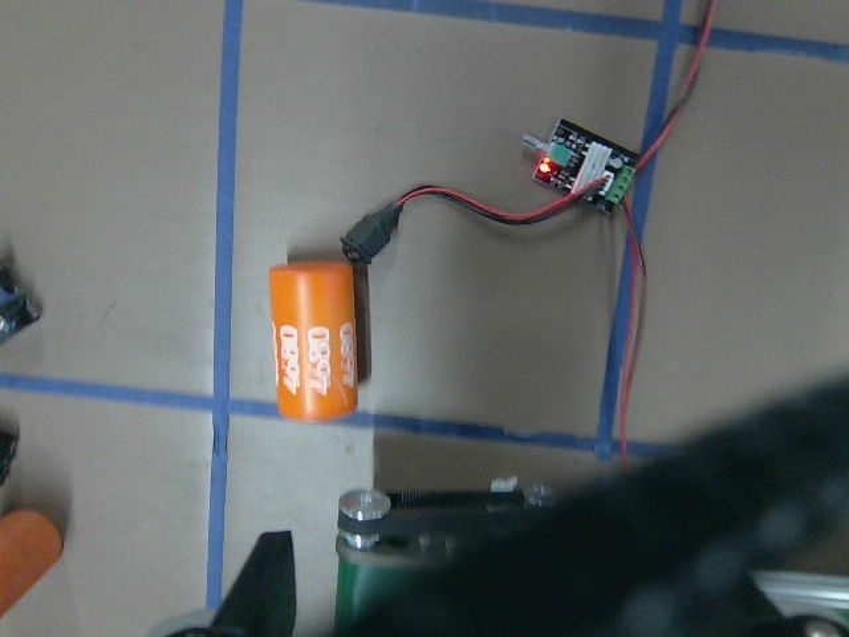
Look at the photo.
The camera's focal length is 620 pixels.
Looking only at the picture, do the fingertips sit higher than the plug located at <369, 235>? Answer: No.
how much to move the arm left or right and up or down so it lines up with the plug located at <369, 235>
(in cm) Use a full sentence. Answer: To line the gripper up with the plug located at <369, 235>, it should move 4.7 centimeters to the left and 8.4 centimeters up.
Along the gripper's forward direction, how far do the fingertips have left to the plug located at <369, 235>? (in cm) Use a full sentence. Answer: Counting only the direction the gripper points, the plug located at <369, 235> is ahead of the jaw tips by 19.2 centimeters.
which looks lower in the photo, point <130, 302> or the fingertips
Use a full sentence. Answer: In the photo, the fingertips appear lower than point <130, 302>.
